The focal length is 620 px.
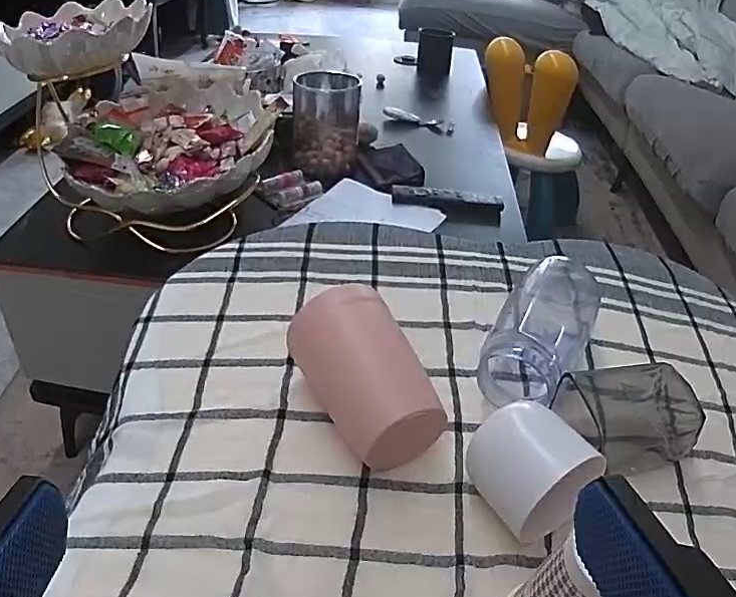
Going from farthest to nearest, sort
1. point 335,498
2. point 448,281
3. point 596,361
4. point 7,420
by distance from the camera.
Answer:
1. point 7,420
2. point 448,281
3. point 596,361
4. point 335,498

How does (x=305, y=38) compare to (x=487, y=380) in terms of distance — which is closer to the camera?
(x=487, y=380)

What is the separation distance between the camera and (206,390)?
425mm

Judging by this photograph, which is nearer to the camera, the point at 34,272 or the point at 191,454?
the point at 191,454

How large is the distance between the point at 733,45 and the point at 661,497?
6.737 ft

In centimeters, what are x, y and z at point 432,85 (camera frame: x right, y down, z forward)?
(15.1, -48.3, 134.4)

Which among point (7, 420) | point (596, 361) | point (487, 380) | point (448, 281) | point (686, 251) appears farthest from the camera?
point (686, 251)

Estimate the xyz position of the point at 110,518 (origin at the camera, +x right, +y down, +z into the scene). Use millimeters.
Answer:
(-153, 133, 331)

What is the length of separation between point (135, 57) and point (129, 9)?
13.6 cm

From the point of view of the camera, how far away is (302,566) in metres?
0.323

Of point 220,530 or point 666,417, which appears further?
point 666,417

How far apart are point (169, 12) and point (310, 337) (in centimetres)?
292.9

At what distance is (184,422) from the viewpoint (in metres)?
0.399

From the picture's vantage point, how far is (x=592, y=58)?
6.632 feet

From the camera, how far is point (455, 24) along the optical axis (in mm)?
2372

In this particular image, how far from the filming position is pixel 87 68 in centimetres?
61.5

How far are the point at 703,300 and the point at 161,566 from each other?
1.771 ft

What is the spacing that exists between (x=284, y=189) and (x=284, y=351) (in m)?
0.436

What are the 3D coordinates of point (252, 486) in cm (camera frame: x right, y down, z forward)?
(-7.0, 11.6, 36.4)

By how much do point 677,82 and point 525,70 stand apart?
595 millimetres

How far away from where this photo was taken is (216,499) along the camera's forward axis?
35.3cm

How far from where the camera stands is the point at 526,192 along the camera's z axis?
1.614m

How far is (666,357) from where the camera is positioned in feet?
1.602
